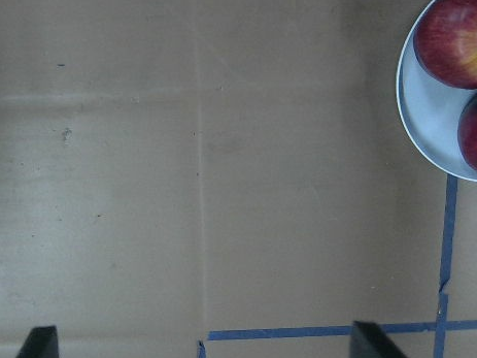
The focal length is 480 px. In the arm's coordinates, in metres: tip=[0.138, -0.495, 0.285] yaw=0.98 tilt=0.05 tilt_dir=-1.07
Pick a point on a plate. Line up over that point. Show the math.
Plate: pixel (421, 122)
Where the gripper would land: (187, 184)
Gap right in the picture ≈ 0.207 m
Gap up in the picture ≈ 0.054 m
Picture right, in the arm's axes = (cos(yaw), sin(yaw)) = (cos(0.98), sin(0.98)) = (0.557, 0.830)
Picture up, in the arm's axes = (-sin(yaw), cos(yaw)) = (-0.830, 0.557)
Move = gap right * picture right + gap up * picture up = 0.207 * (0.557, 0.830) + 0.054 * (-0.830, 0.557) = (0.070, 0.202) m
New position = tip + move = (0.138, -0.495) + (0.070, 0.202) = (0.208, -0.293) m
Distance to move = sqrt(0.070^2 + 0.202^2) = 0.214 m
Lined up before moving (within 0.02 m)? 0.214 >= 0.02, so no
